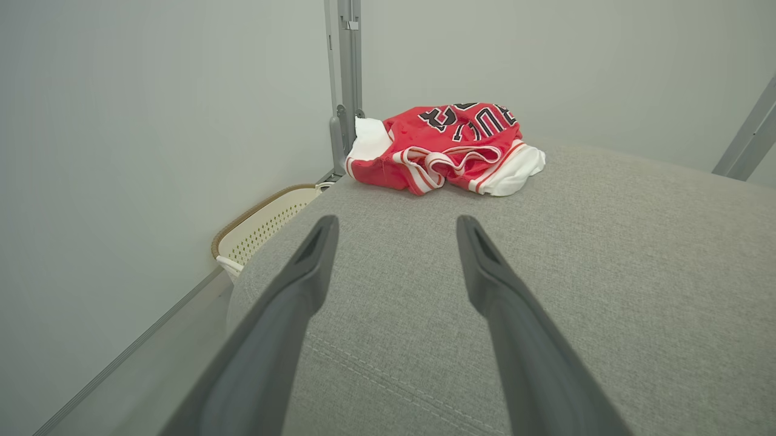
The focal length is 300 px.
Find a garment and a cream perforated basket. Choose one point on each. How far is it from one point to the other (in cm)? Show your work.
Garment: at (448, 129), depth ≈ 43.4 cm
Cream perforated basket: at (249, 231), depth ≈ 65.7 cm
Gap across the image ≈ 43.2 cm
Depth gap = 65.7 − 43.4 = 22.3 cm
Total distance = √(gap across the image² + depth gap²) = √(43.2² + 22.3²) = 48.6 cm
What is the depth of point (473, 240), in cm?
9.1
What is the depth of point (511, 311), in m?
0.069
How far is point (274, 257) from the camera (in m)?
0.288
